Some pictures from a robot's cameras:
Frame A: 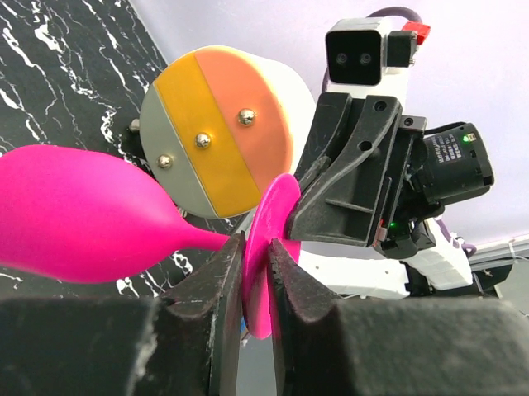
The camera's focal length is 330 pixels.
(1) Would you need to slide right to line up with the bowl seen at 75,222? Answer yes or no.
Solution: no
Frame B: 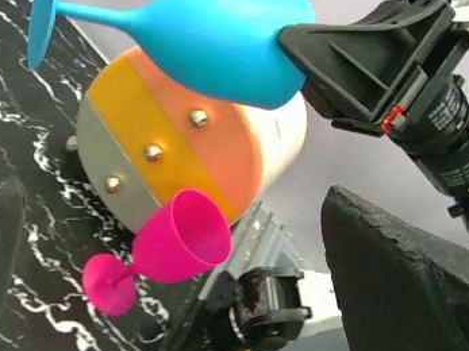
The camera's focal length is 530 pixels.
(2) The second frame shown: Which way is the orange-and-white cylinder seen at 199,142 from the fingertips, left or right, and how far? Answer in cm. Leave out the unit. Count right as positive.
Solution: 2.5
